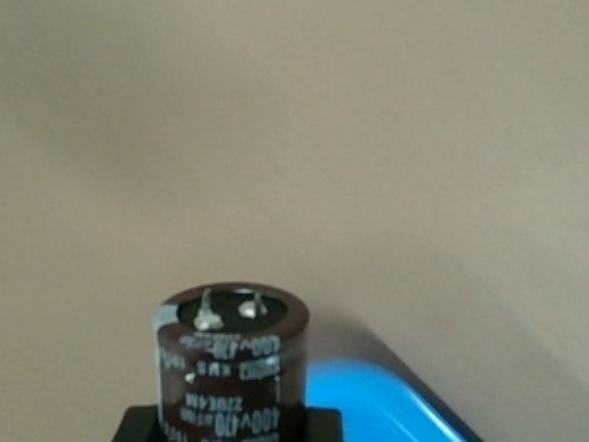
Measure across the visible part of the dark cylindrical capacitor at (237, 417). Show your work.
True span ≈ 2.7 cm
Edge pixels: (159, 417), (302, 417)
Span in the image = 302 - 159 = 143 px
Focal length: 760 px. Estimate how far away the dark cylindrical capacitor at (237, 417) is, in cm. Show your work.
Depth = focal length * true span / span in the image = 760 * 2.7 / 143 = 14.3 cm
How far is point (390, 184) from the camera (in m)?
0.292
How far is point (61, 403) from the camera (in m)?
0.322
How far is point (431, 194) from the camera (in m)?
0.291
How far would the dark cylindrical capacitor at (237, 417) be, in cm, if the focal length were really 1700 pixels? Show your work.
Depth = focal length * true span / span in the image = 1700 * 2.7 / 143 = 32.1 cm
